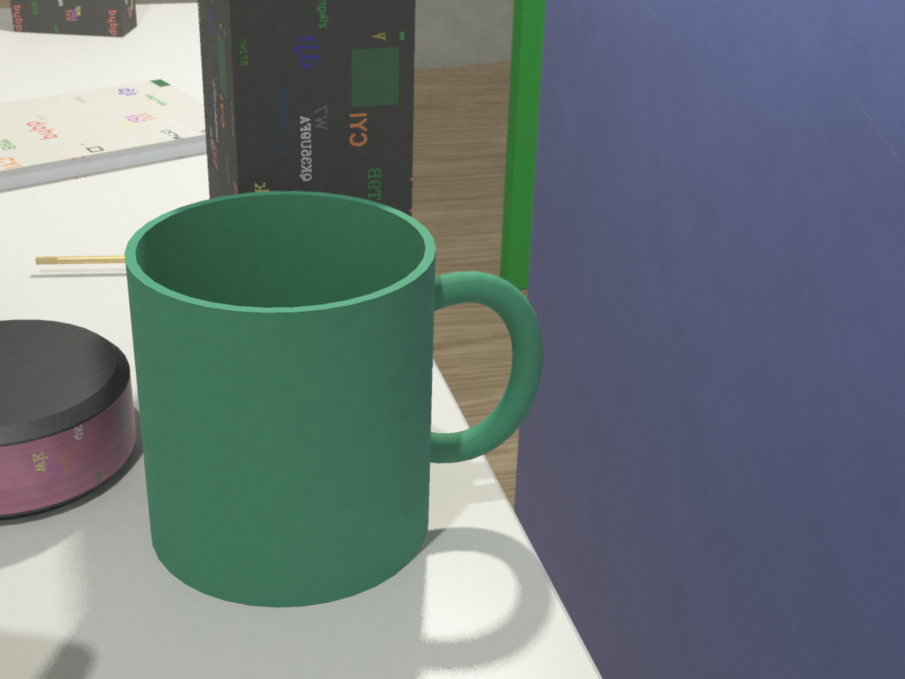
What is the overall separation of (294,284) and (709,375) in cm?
53.5

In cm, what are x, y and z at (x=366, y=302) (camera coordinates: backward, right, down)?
(-34.4, -2.3, -1.0)

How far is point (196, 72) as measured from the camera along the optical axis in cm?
88.9

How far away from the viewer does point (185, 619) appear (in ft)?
1.23

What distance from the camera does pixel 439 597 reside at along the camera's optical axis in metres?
0.39

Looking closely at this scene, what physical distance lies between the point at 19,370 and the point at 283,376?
0.438 feet

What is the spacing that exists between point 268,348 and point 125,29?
0.70 m

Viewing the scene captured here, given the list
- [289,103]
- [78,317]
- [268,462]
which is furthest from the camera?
[78,317]

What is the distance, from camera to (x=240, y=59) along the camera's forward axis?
420mm

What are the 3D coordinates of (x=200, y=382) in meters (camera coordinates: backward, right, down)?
(-0.350, -0.069, 0.012)

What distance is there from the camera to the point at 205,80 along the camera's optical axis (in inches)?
19.41

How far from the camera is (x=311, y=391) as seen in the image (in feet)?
1.14

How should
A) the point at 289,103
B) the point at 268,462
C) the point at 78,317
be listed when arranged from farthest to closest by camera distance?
the point at 78,317 → the point at 289,103 → the point at 268,462

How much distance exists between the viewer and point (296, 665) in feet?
1.18

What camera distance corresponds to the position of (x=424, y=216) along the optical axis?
2.50m

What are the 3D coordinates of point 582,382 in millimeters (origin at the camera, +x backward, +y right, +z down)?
(-1165, 118, 39)

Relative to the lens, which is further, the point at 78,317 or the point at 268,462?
the point at 78,317

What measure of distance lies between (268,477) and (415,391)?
50 millimetres

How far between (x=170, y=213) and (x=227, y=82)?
0.06 metres

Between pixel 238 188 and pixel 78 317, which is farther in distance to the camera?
pixel 78 317

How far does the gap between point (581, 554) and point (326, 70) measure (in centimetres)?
85.0

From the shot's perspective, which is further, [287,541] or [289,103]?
[289,103]

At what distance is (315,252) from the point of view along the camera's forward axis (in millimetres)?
422
